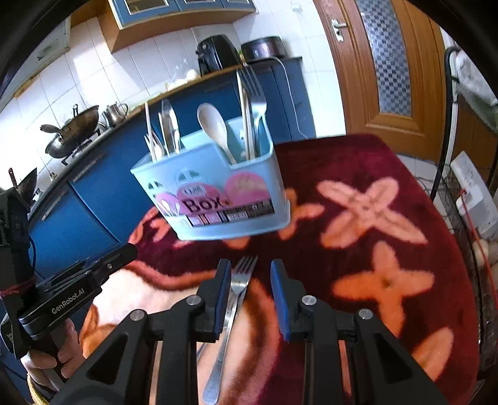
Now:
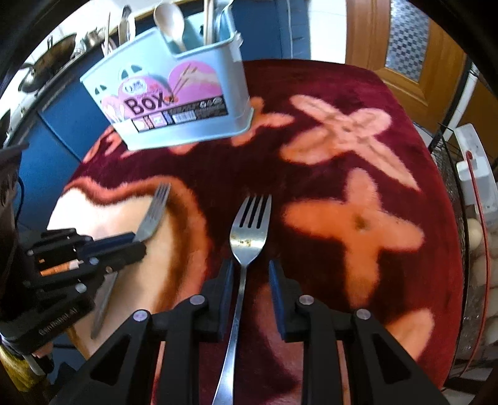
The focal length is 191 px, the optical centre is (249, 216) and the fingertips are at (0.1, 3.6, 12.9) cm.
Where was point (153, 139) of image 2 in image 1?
[207, 232]
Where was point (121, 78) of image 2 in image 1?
[178, 180]
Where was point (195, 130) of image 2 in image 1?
[247, 226]
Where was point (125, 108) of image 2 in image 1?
[182, 206]
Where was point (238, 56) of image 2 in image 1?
[276, 160]
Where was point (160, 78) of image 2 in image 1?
[217, 185]
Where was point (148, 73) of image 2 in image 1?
[206, 180]
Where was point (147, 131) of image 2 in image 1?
[202, 226]
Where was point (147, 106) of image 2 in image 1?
[203, 206]
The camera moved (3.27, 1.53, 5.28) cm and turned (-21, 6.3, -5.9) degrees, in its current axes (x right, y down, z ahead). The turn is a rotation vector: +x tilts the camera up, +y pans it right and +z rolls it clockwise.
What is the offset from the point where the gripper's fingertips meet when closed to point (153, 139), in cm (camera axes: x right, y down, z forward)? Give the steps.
In image 1: (207, 232)
Lens distortion: too large to triangulate
Depth ≈ 20.5 cm
Right of the camera ≈ -12.1 cm
Down from the camera ≈ -9.7 cm
Offset = (right, down, depth) - fingertips = (-12.1, -9.7, 20.5) - (0.1, 3.6, 12.9) = (-12.2, -13.3, 7.6) cm
If I closed now, would that point be between the fingertips? no
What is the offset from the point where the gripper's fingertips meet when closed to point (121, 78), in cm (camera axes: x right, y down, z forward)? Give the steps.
In image 1: (178, 180)
Lens distortion: too large to triangulate
Depth ≈ 12.2 cm
Right of the camera ≈ -13.1 cm
Down from the camera ≈ -14.0 cm
Offset = (right, down, depth) - fingertips = (-13.1, -14.0, 12.2) - (0.1, 3.6, 12.9) = (-13.2, -17.6, -0.7) cm
If I closed now, would that point be between the fingertips? no
